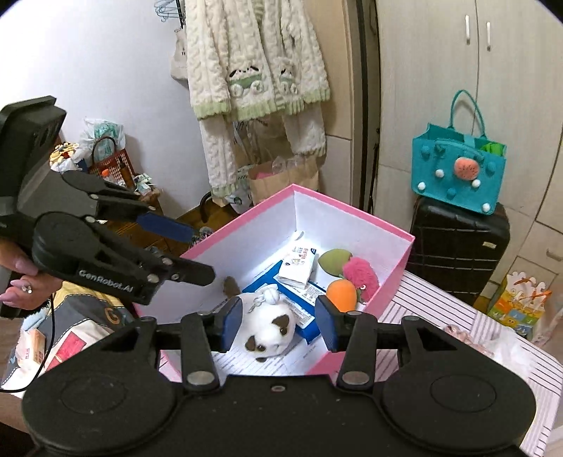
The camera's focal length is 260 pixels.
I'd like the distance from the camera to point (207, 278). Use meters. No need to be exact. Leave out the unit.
0.21
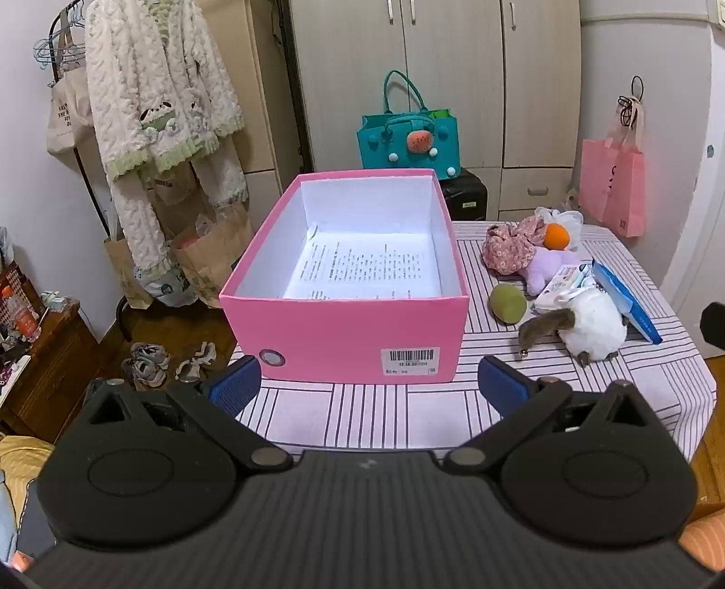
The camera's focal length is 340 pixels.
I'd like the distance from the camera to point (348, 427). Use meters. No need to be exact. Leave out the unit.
0.28
